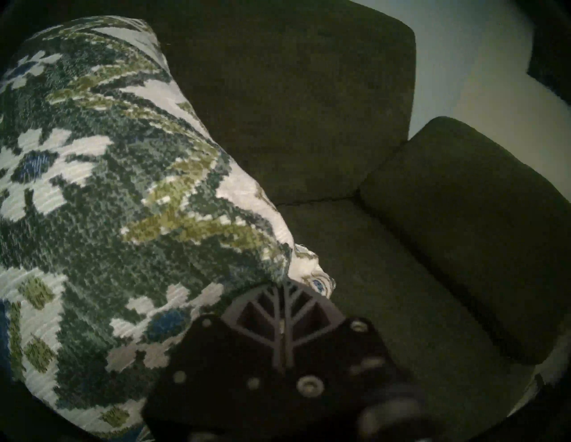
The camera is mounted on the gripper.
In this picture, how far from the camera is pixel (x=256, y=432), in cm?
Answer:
I'd estimate 3.8 centimetres.
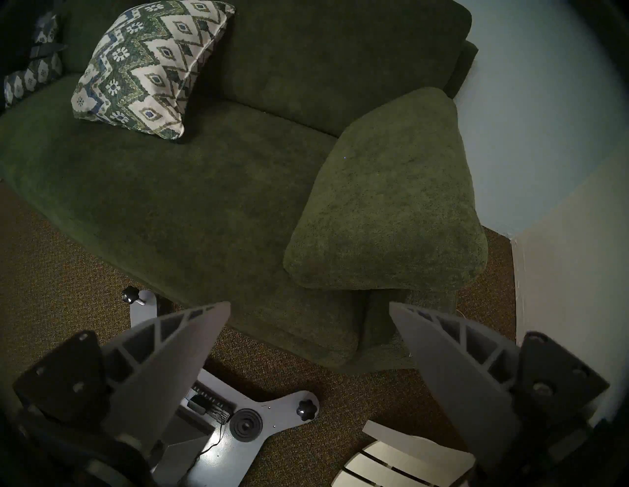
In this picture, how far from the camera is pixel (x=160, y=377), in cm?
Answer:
I'd estimate 6.4 centimetres.
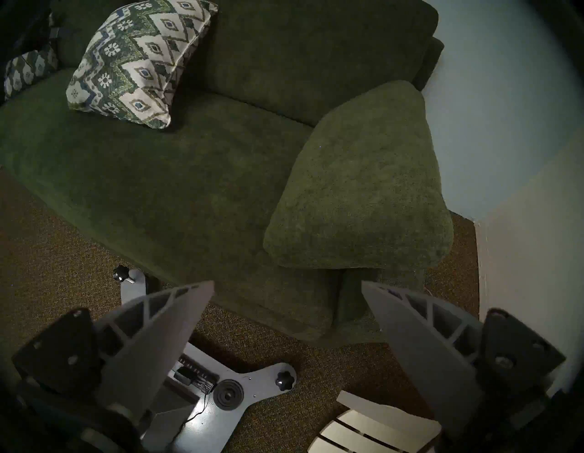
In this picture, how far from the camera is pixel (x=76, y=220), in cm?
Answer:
I'd estimate 47.8 centimetres.
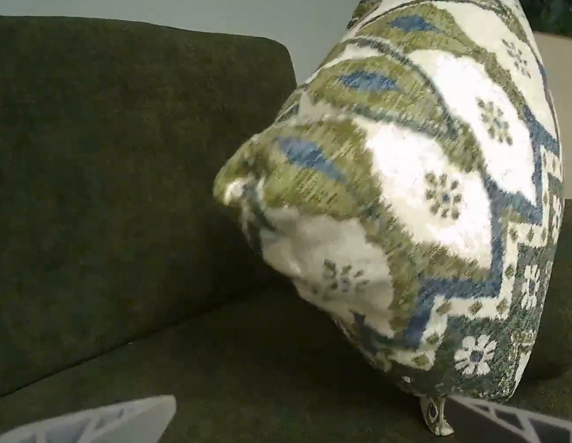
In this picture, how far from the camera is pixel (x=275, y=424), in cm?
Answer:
I'd estimate 42.9 centimetres.
